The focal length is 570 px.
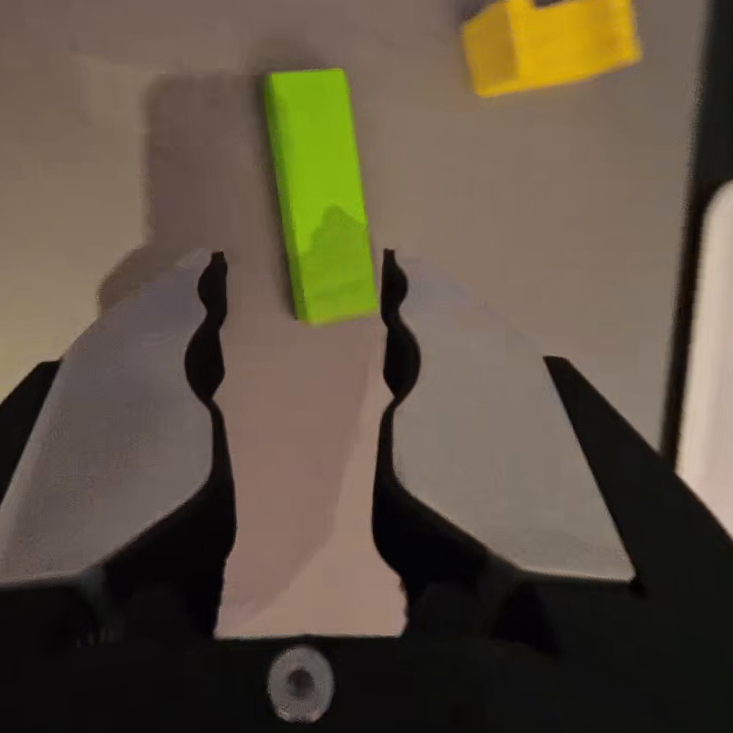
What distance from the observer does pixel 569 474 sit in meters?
0.08

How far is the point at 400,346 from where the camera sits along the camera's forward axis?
103 mm

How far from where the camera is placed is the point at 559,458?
82mm

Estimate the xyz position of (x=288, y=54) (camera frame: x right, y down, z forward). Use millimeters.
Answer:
(-31, -120, 200)

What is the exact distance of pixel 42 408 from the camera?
0.267 ft

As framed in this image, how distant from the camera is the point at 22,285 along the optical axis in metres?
0.18

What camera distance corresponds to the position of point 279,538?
23.3 centimetres

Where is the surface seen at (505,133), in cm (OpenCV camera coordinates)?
(6.0, -10.5, 24.6)

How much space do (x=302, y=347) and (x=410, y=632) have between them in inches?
6.57

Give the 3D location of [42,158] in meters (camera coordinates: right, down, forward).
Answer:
(-0.110, -0.070, 0.172)

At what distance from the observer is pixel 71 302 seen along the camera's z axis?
0.603 feet

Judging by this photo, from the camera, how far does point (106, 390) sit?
8.5 centimetres

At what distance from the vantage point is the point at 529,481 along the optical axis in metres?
0.08
